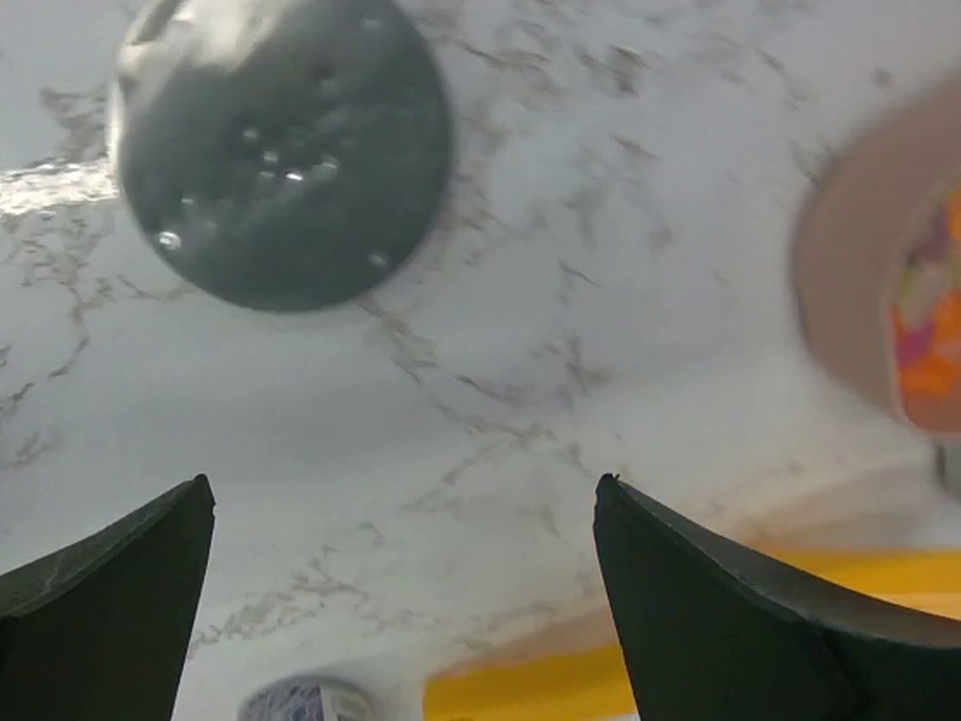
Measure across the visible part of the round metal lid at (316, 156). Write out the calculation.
Real size ≈ 8.3 cm
Edge pixels: (112, 156), (450, 156)
Size in the image = 450 - 112 = 338 px
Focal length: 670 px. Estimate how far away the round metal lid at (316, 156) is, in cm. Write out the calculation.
Depth = focal length * real size / size in the image = 670 * 8.3 / 338 = 16.5 cm
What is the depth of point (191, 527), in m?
0.14
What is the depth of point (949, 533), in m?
0.31
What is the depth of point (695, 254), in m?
0.21
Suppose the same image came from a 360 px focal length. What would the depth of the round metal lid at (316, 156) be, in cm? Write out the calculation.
Depth = focal length * real size / size in the image = 360 * 8.3 / 338 = 8.8 cm
